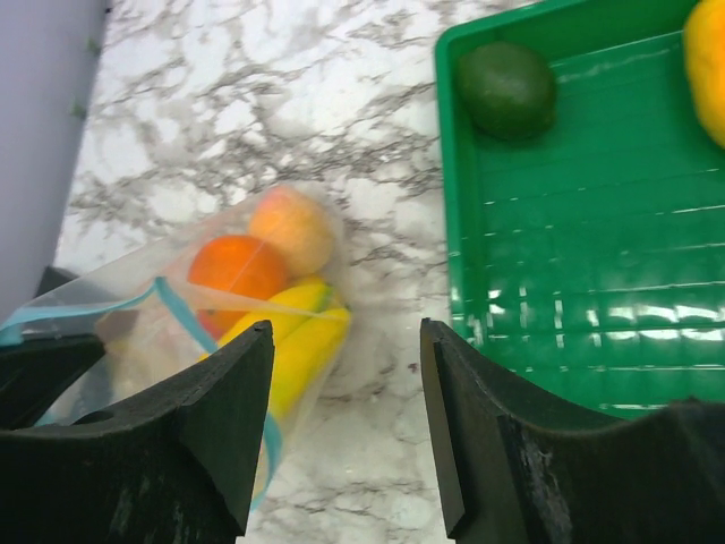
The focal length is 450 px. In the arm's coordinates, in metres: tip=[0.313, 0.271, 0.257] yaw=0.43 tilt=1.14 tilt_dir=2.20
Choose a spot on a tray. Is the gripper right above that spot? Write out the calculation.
Tray: pixel (587, 227)
Going straight down, the gripper lands at: (478, 358)
Gap right in the picture ≈ 0.091 m
Gap up in the picture ≈ 0.096 m
Picture right, in the arm's axes = (cos(yaw), sin(yaw)) = (cos(0.43), sin(0.43)) = (0.909, 0.417)
Picture up, in the arm's axes = (-sin(yaw), cos(yaw)) = (-0.417, 0.909)
Move = gap right × picture right + gap up × picture up = 0.091 × (0.909, 0.417) + 0.096 × (-0.417, 0.909) = (0.043, 0.125) m
New position = tip + move = (0.313, 0.271) + (0.043, 0.125) = (0.356, 0.396) m
Length of the move = √(0.043² + 0.125²) = 0.132 m
Lined up (within 0.02 m)? 0.132 ≥ 0.02, so no
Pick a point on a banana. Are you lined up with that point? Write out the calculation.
Banana: pixel (306, 351)
Going straight down, the gripper lands at: (478, 358)
Gap right in the picture ≈ -0.094 m
Gap up in the picture ≈ 0.002 m
Picture right, in the arm's axes = (cos(yaw), sin(yaw)) = (cos(0.43), sin(0.43)) = (0.909, 0.417)
Picture up, in the arm's axes = (-sin(yaw), cos(yaw)) = (-0.417, 0.909)
Move = gap right × picture right + gap up × picture up = -0.094 × (0.909, 0.417) + 0.002 × (-0.417, 0.909) = (-0.086, -0.037) m
New position = tip + move = (0.313, 0.271) + (-0.086, -0.037) = (0.227, 0.234) m
Length of the move = √((-0.086)² + (-0.037)²) = 0.094 m
Lined up (within 0.02 m)? 0.094 ≥ 0.02, so no
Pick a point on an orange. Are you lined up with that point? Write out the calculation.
Orange: pixel (240, 265)
Going straight down, the gripper lands at: (478, 358)
Gap right in the picture ≈ -0.141 m
Gap up in the picture ≈ 0.065 m
Picture right, in the arm's axes = (cos(yaw), sin(yaw)) = (cos(0.43), sin(0.43)) = (0.909, 0.417)
Picture up, in the arm's axes = (-sin(yaw), cos(yaw)) = (-0.417, 0.909)
Move = gap right × picture right + gap up × picture up = -0.141 × (0.909, 0.417) + 0.065 × (-0.417, 0.909) = (-0.155, 0.000) m
New position = tip + move = (0.313, 0.271) + (-0.155, 0.000) = (0.158, 0.271) m
Length of the move = √((-0.155)² + 0.000²) = 0.155 m
Lined up (within 0.02 m)? 0.155 ≥ 0.02, so no
